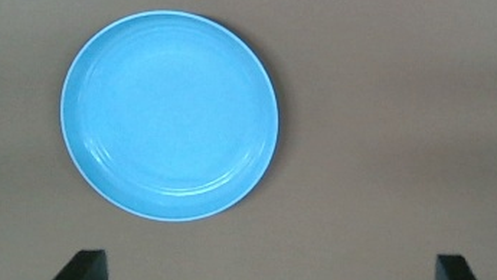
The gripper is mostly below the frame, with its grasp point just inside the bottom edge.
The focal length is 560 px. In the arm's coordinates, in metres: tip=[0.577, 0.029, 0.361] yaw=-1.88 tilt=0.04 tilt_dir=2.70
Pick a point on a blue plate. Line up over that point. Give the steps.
Blue plate: at (167, 117)
Going straight down, the gripper lands at: (300, 67)
Offset right in the picture ≈ -0.125 m
Offset up in the picture ≈ -0.046 m
Picture right, in the arm's axes = (cos(yaw), sin(yaw)) = (cos(-1.88), sin(-1.88)) = (-0.304, -0.953)
Picture up, in the arm's axes = (-sin(yaw), cos(yaw)) = (0.953, -0.304)
Move = offset right × picture right + offset up × picture up = -0.125 × (-0.304, -0.953) + (-0.046) × (0.953, -0.304) = (-0.006, 0.133) m
Target = tip + move = (0.577, 0.029) + (-0.006, 0.133) = (0.571, 0.162) m
Length of the move = √((-0.006)² + 0.133²) = 0.133 m
Lined up before moving (within 0.02 m)? 0.133 ≥ 0.02, so no
